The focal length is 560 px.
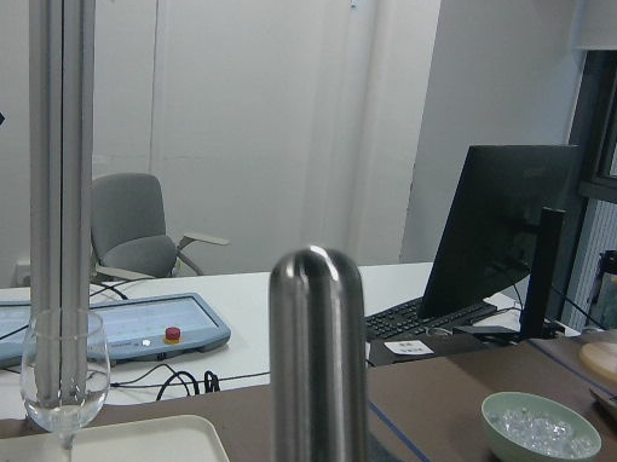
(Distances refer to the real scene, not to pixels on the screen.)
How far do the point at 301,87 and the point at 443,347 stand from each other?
7.012 ft

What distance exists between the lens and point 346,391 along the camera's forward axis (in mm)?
129

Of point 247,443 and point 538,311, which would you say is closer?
point 247,443

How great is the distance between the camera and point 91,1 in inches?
23.36

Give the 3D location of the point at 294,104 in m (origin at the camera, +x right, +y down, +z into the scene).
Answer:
(-0.074, -0.674, 2.985)

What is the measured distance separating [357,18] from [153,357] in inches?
86.97

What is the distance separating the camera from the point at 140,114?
8.784 feet

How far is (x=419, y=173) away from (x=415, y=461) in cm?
196.7

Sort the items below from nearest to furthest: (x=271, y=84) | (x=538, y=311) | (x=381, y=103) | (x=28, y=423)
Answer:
(x=28, y=423)
(x=538, y=311)
(x=381, y=103)
(x=271, y=84)

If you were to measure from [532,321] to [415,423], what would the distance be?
545 millimetres

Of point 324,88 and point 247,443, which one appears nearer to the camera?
point 247,443

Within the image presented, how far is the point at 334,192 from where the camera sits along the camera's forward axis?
9.878ft

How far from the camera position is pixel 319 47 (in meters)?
2.96

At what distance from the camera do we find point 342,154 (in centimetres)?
293.1

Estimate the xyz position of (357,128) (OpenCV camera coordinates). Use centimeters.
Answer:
(24.8, -51.9, 286.0)

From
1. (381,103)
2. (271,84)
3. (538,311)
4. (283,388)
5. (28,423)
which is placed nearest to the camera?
(283,388)

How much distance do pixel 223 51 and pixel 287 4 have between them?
41.3 centimetres

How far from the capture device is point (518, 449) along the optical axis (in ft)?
2.14

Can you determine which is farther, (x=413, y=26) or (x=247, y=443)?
(x=413, y=26)

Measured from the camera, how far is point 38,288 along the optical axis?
0.60 metres

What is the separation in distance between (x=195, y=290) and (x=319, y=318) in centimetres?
131.4

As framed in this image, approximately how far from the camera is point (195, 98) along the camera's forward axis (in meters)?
2.77

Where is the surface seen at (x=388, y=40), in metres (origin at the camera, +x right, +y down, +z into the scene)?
(0.375, -0.892, 2.638)
